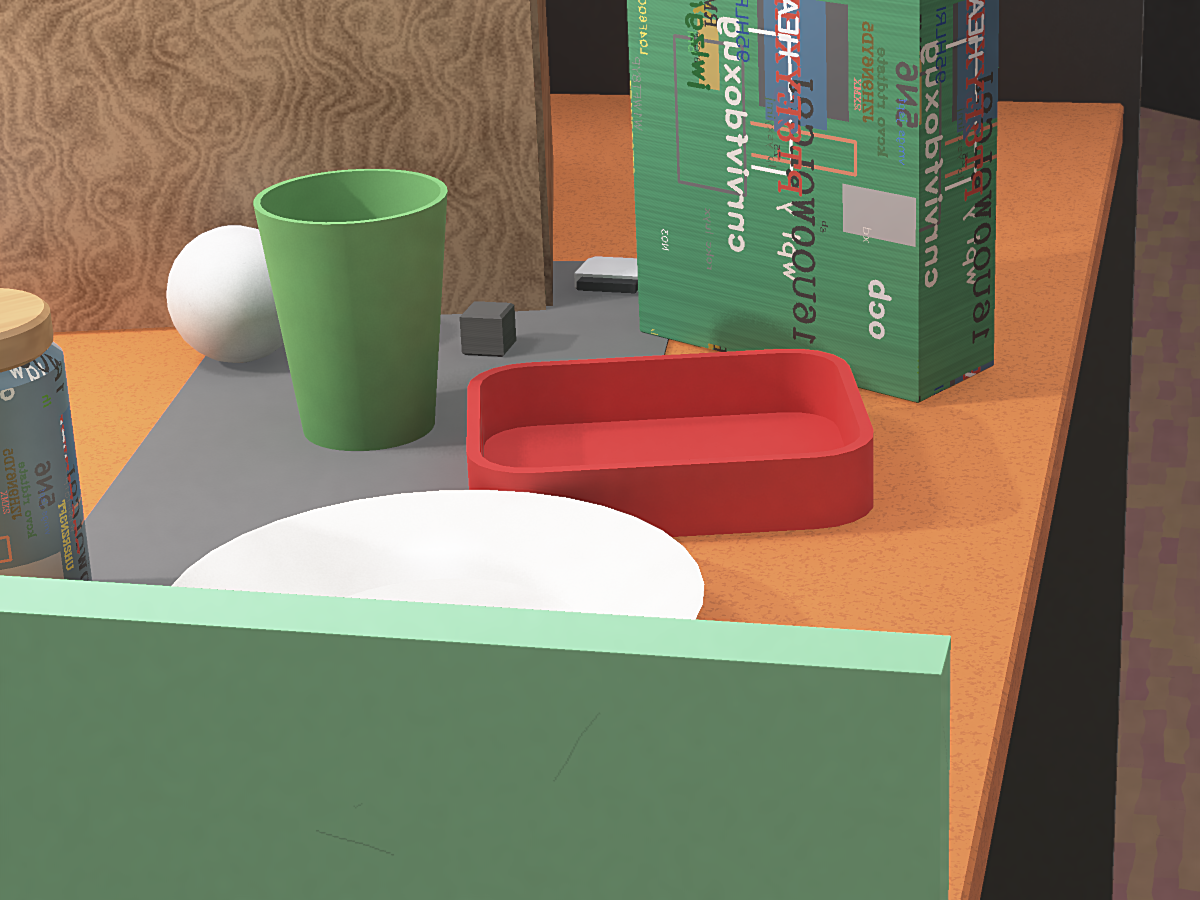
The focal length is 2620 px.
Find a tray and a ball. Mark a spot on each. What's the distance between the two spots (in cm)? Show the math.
Tray: pixel (681, 427), depth ≈ 117.0 cm
Ball: pixel (225, 296), depth ≈ 124.3 cm
Gap in the image plane ≈ 22.3 cm
Depth gap = 124.3 - 117.0 = 7.3 cm
Straight-line distance = √(gap in the image plane² + depth gap²) = √(22.3² + 7.3²) = 23.5 cm
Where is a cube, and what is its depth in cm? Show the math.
Position in the image: (488, 329)
Opposite edges: (460, 329), (515, 329)
Apparent size = 515 - 460 = 55 px
Physical size ≈ 2.7 cm
Depth = focal length · physical size / apparent size = 2620 · 2.7 / 55 = 128.6 cm
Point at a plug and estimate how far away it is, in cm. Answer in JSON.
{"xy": [607, 275], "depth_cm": 135.9}
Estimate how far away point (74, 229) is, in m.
1.32
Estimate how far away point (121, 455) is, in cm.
118.1
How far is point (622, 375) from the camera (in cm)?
117.2
